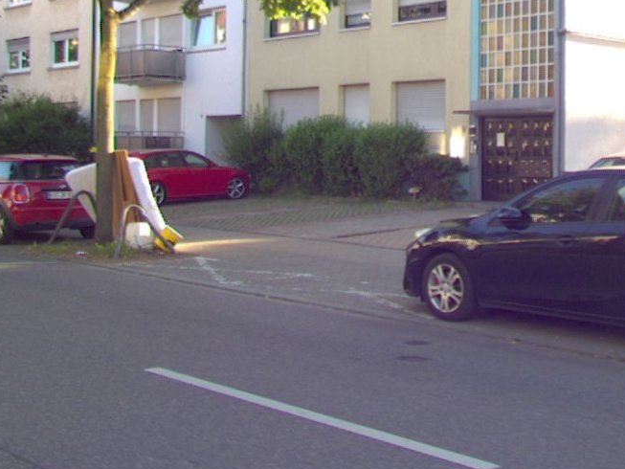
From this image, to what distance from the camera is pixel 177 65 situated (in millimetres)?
32063

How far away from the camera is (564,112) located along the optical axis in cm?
2048

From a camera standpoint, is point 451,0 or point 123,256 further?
point 451,0

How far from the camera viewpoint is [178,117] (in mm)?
32541

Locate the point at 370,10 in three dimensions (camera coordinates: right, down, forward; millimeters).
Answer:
(1540, -5810, 25104)

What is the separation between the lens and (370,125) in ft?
82.6

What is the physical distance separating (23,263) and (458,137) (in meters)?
11.9

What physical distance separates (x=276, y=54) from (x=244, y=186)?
4200 millimetres

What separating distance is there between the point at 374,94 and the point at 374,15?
203 centimetres

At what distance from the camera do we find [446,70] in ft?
75.6

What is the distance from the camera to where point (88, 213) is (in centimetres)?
1627

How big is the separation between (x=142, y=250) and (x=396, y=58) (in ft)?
38.5

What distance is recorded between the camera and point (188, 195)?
25.3 meters

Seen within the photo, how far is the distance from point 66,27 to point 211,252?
84.5 feet

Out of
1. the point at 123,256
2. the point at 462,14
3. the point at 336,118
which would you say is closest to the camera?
the point at 123,256

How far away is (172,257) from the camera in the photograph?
14357 mm

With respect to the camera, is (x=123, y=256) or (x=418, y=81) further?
(x=418, y=81)

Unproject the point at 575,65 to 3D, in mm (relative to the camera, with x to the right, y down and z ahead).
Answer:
(5874, -3649, 20572)

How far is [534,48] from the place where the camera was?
68.9ft

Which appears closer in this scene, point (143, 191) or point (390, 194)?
point (143, 191)

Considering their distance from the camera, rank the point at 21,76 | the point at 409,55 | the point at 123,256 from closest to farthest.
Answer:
1. the point at 123,256
2. the point at 409,55
3. the point at 21,76

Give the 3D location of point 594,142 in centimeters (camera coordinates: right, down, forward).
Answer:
(646, -202, 2120)

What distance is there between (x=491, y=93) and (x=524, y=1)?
2306 mm
